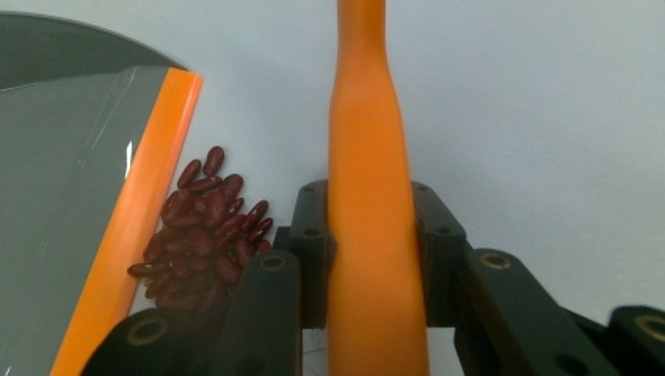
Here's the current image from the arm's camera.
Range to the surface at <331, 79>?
The camera depth at the surface at <331, 79> is 7 in.

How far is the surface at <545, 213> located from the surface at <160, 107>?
The surface at <545, 213> and the surface at <160, 107> are 8 in apart.

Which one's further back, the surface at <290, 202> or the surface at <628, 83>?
Of the surface at <290, 202> and the surface at <628, 83>, the one with the larger depth is the surface at <628, 83>.

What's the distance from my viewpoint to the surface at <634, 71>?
The camera sees the surface at <634, 71> at a depth of 8 in.

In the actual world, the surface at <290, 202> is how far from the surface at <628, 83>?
The Euclidean distance from the surface at <290, 202> to the surface at <628, 83> measures 8 in.

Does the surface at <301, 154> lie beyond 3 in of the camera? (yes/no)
yes

